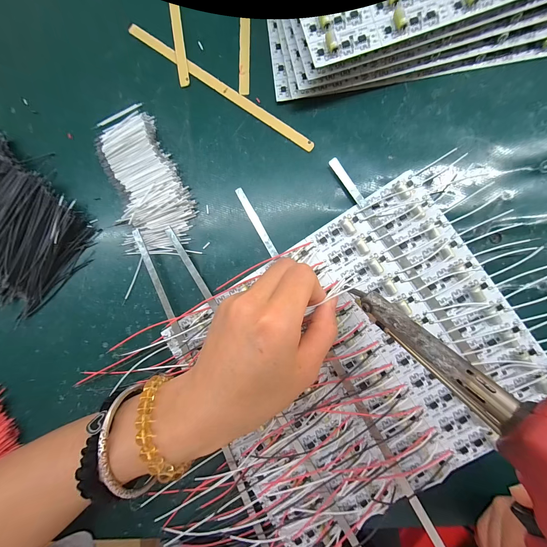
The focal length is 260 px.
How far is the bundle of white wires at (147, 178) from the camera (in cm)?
21.6
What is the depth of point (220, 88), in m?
0.213
